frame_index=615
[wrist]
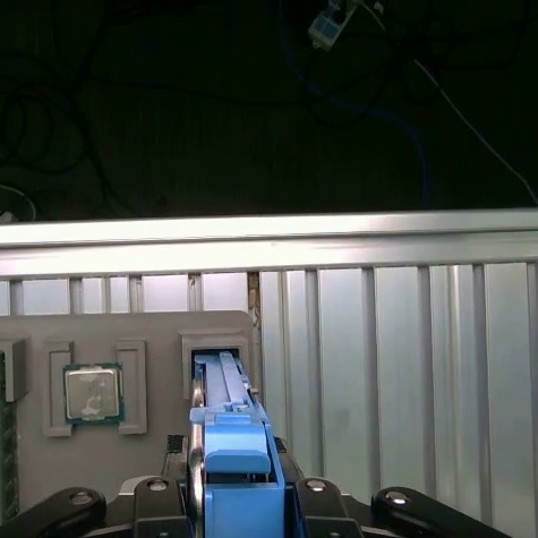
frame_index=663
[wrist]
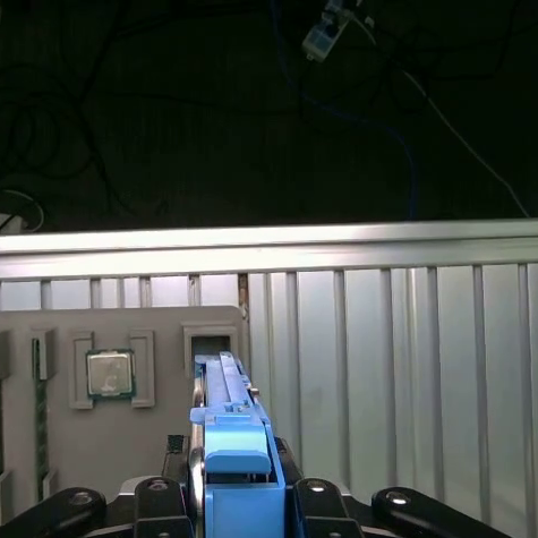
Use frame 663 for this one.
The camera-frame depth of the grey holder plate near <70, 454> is 35 cm.
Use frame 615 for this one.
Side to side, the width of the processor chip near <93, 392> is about 4 cm.
